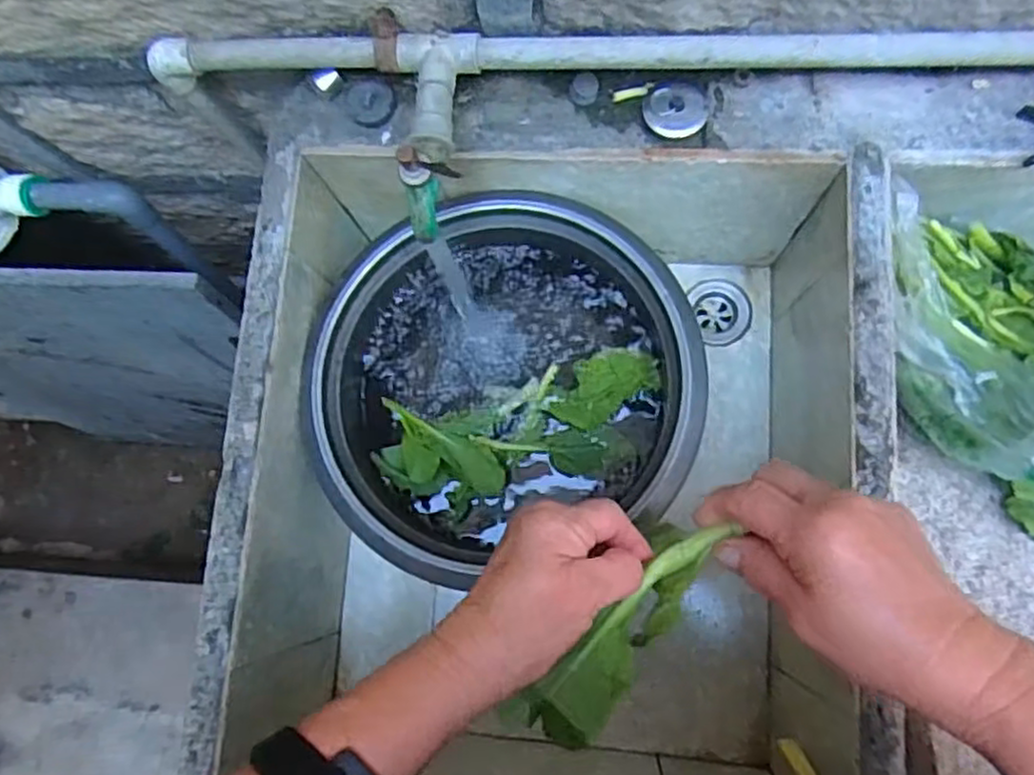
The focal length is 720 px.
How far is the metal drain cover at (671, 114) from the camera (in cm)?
51.5
